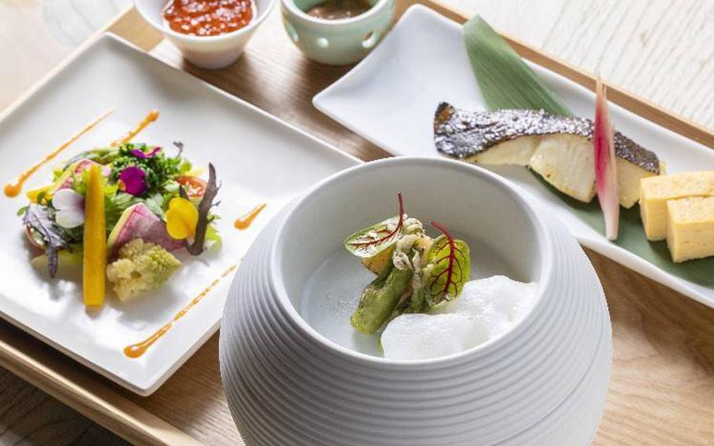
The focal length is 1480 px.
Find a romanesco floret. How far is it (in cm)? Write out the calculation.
Pixel: (140, 268)
Edge pixels: (109, 281), (173, 255)
Span in pixels = sqrt((173 - 109)^2 + (281 - 255)^2) = 69 px
True span: about 3.0 cm
Distance from the camera = focal length * true span / span in pixels = 1480 * 3.0 / 69 = 64.3 cm
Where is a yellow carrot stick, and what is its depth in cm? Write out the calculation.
Pixel: (95, 240)
Edge pixels: (93, 305), (95, 165)
Span in pixels = sqrt((95 - 93)^2 + (305 - 165)^2) = 140 px
True span: about 6.2 cm
Distance from the camera = focal length * true span / span in pixels = 1480 * 6.2 / 140 = 65.5 cm
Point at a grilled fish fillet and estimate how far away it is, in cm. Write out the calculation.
Pixel: (540, 148)
Edge pixels: (434, 122), (657, 174)
Span in pixels = sqrt((657 - 434)^2 + (174 - 122)^2) = 229 px
True span: about 10.8 cm
Distance from the camera = focal length * true span / span in pixels = 1480 * 10.8 / 229 = 69.8 cm
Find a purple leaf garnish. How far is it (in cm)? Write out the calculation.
Pixel: (47, 233)
Edge pixels: (34, 204), (56, 272)
Span in pixels = sqrt((56 - 34)^2 + (272 - 204)^2) = 71 px
True span: about 3.3 cm
Distance from the camera = focal length * true span / span in pixels = 1480 * 3.3 / 71 = 68.8 cm
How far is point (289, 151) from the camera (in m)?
0.709
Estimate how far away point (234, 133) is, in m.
0.720
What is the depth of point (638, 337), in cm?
62.6
